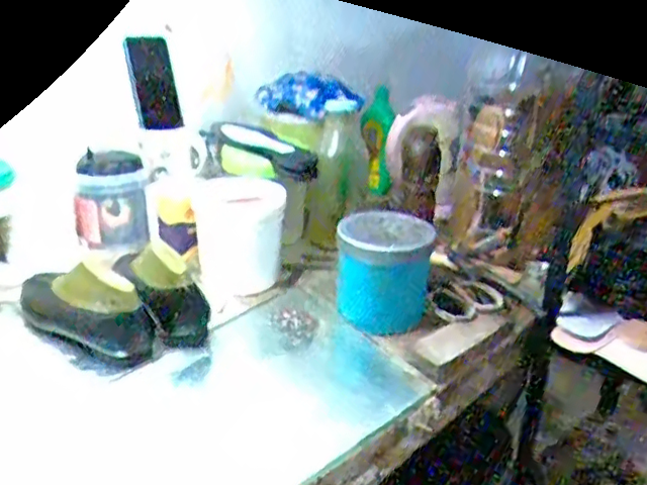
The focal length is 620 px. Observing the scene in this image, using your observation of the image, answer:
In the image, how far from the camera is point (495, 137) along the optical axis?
93.6cm

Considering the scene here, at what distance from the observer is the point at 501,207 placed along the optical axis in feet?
3.202

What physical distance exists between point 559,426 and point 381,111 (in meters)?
0.642

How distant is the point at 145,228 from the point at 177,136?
6.99 inches

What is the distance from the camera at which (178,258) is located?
963 millimetres

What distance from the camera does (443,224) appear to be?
1147 millimetres

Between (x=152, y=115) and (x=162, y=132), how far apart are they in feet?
0.108

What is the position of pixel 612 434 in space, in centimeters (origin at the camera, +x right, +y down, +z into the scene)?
(39.6, 26.4, 85.0)

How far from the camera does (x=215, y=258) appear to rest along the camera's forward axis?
0.896 m

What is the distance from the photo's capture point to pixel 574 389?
2.741 feet

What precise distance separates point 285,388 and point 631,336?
453 mm

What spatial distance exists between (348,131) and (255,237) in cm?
23.3

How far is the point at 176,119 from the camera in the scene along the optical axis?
1.075 meters

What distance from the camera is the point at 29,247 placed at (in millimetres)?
937

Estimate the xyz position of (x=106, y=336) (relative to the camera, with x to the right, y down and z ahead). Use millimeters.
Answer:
(-249, 108, 711)

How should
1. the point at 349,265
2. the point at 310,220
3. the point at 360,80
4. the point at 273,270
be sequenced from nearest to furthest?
the point at 349,265 → the point at 273,270 → the point at 310,220 → the point at 360,80

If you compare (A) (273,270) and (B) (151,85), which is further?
(B) (151,85)

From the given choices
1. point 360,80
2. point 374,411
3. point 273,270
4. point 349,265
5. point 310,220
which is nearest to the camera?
point 374,411

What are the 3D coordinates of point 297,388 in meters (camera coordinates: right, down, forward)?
(-0.032, 0.182, 0.772)

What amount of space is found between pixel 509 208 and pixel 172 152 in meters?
0.565

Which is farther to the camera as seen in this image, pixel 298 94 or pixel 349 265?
pixel 298 94

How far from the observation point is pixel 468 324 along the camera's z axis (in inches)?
30.89
